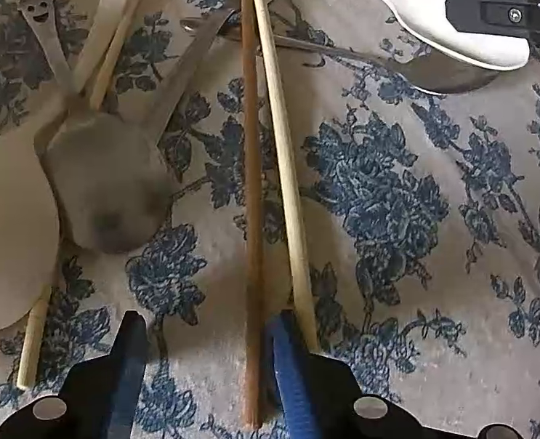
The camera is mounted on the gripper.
- Which one's nearer, the dark brown chopstick near x=252, y=227 or the point at x=471, y=149?
- the dark brown chopstick near x=252, y=227
- Which is at a greater distance from the camera, the worktop near x=466, y=227 or the pale chopstick near x=34, y=333?
- the worktop
- Identify whichever of the point at x=122, y=80 and the grey metal spoon near x=107, y=187 lies farther from the camera.
- the point at x=122, y=80
- Depth comparison between the point at x=78, y=67 and the point at x=39, y=150: which is farther?
- the point at x=78, y=67
- What's the depth of the point at x=232, y=329 in this frame?
- 131mm
- Compute the depth of the point at x=488, y=409 in camera coordinates.
- 126mm
- What's the distance from my viewpoint to the point at x=190, y=320?
- 130mm
